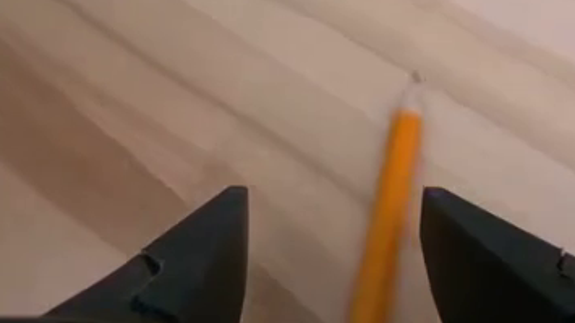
- distance camera to the pencil located at (379, 232): 12 cm
- the spot at pixel (494, 146) or the spot at pixel (217, 245) in front: the spot at pixel (217, 245)
- dist the spot at pixel (44, 2) to the pencil located at (379, 232): 13 cm
- range to the spot at pixel (67, 12): 17 cm
- camera range to the spot at pixel (193, 15): 16 cm
